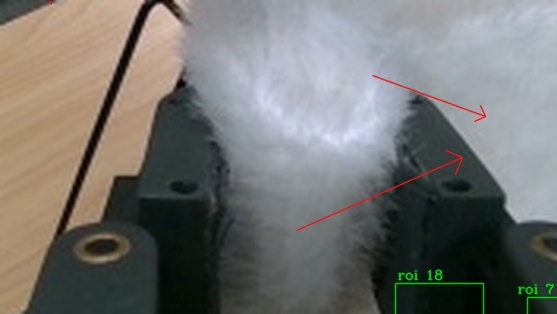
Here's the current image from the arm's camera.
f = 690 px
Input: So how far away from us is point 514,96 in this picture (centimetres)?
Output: roughly 12.2 cm
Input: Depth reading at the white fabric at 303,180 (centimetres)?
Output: roughly 8.8 cm
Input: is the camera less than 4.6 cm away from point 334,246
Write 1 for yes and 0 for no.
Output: 0
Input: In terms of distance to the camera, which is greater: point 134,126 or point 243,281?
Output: point 134,126
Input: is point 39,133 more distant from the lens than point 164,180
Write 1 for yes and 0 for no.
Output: 1
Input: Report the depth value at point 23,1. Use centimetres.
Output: roughly 137.6 cm
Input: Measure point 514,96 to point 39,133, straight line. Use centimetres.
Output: roughly 33.3 cm
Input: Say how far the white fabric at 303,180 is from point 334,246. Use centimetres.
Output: roughly 1.2 cm
